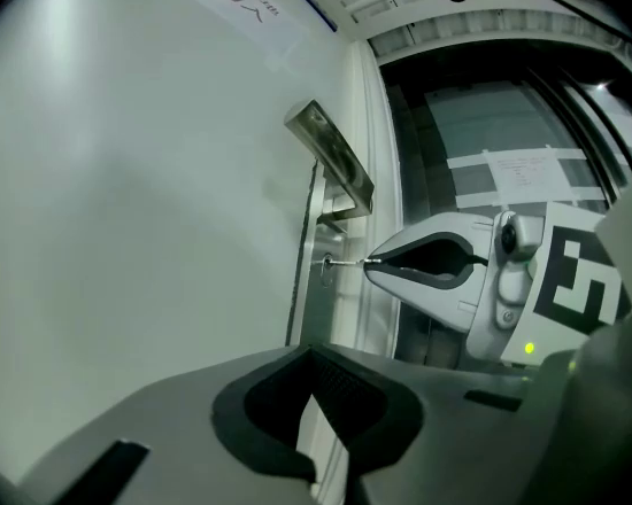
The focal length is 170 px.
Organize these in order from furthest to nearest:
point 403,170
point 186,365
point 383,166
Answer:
point 403,170, point 383,166, point 186,365

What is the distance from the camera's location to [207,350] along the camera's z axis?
9.7 centimetres

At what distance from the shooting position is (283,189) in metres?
0.164

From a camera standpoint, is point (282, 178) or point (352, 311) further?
point (352, 311)

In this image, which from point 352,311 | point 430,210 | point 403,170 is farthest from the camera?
point 403,170

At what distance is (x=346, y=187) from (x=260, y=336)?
0.495ft

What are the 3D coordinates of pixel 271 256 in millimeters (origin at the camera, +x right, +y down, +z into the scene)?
(-39, 3, 150)

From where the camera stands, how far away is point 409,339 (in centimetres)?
39.5

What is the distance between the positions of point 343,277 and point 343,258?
0.023 m

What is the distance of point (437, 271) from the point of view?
0.485ft

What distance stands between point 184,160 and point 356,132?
31.6cm

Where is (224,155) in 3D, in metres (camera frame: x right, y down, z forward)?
(-0.070, -0.076, 0.116)

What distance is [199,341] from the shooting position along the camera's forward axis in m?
0.094

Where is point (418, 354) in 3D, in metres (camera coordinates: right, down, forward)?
(0.269, 0.261, 0.372)

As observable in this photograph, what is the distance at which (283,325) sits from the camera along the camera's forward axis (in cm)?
15.4

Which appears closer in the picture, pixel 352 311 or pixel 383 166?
pixel 352 311

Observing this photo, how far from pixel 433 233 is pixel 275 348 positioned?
174 mm

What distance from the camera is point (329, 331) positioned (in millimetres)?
193

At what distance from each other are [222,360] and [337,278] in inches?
5.78

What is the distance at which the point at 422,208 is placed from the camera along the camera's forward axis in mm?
477

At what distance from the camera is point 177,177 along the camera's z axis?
90mm

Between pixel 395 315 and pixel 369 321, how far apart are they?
0.077m

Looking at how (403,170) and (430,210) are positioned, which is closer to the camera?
(430,210)
